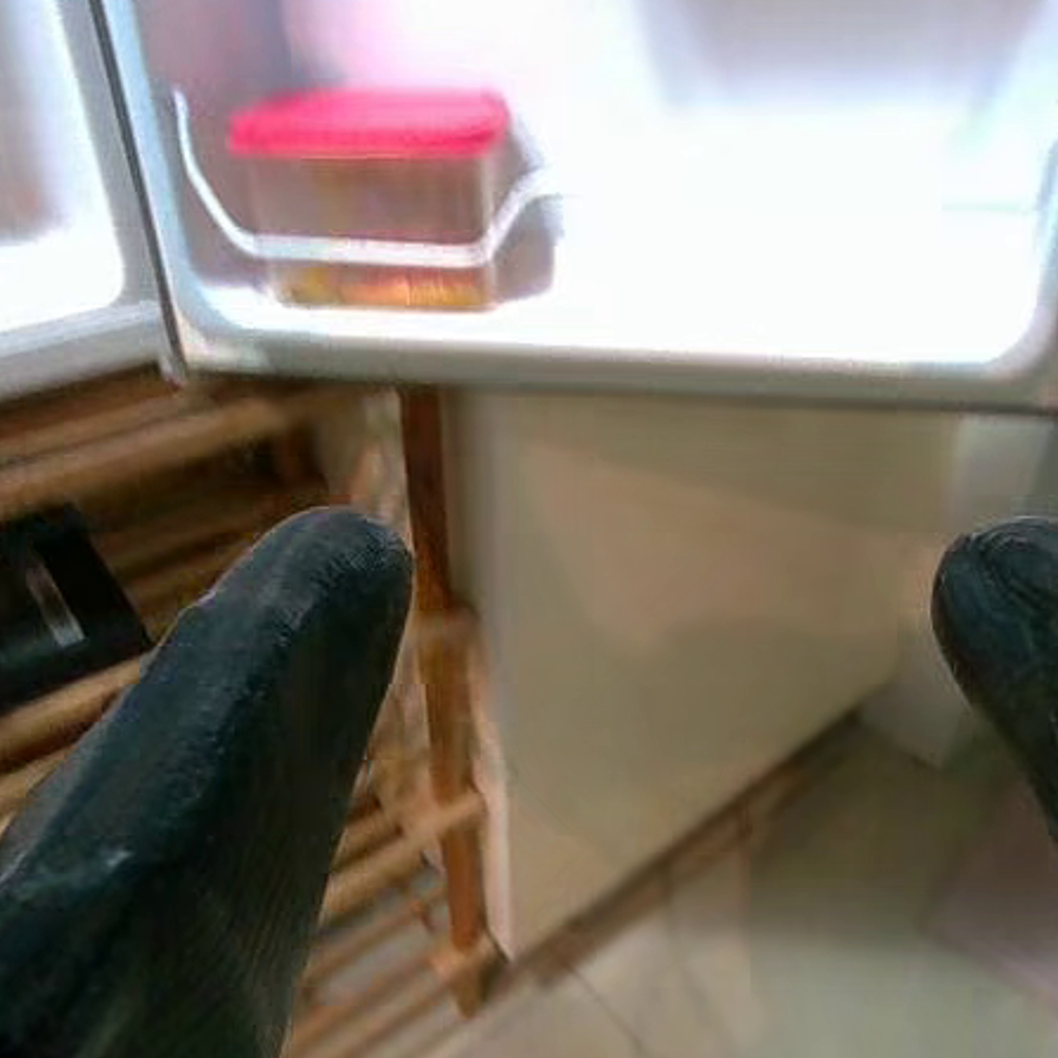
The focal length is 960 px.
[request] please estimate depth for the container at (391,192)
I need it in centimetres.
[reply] 34.7 cm.
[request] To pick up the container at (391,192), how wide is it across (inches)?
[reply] The container at (391,192): about 4.3 in.
